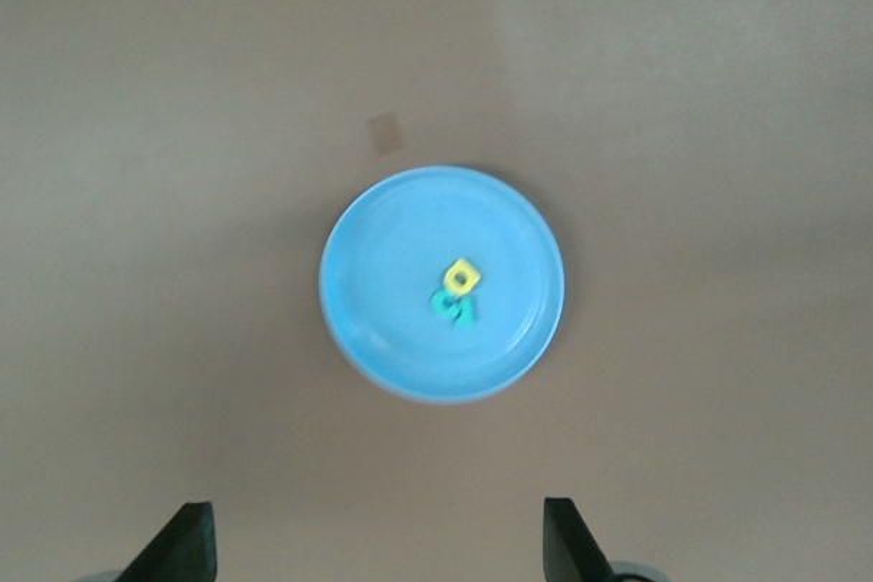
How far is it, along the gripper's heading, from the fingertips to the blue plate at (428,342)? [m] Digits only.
0.322

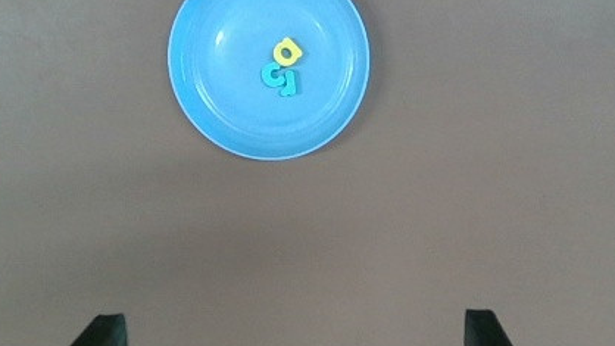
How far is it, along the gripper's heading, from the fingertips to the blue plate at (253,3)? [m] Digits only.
0.412

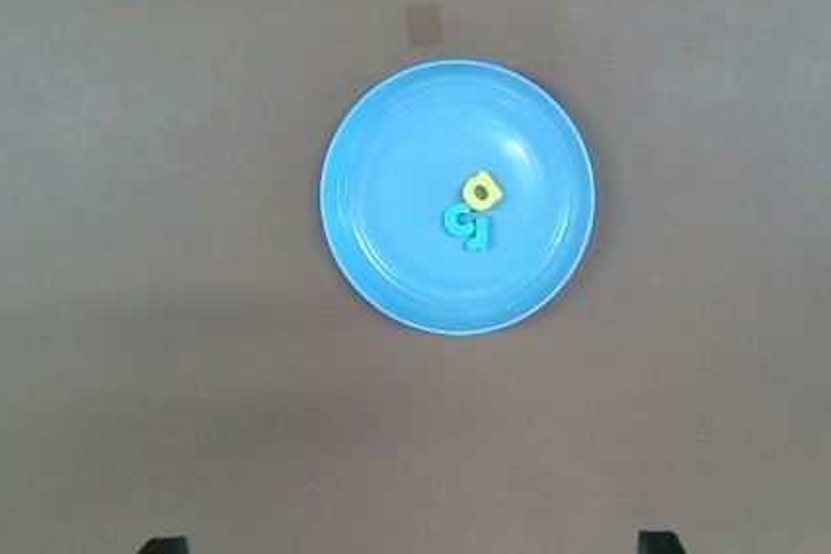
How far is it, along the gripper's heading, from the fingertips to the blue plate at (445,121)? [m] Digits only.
0.401

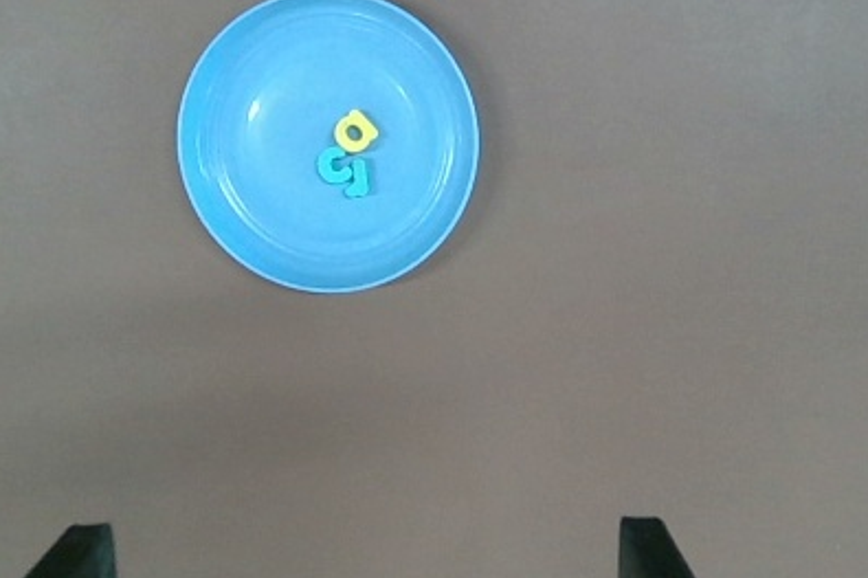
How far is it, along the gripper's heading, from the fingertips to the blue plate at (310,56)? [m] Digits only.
0.412

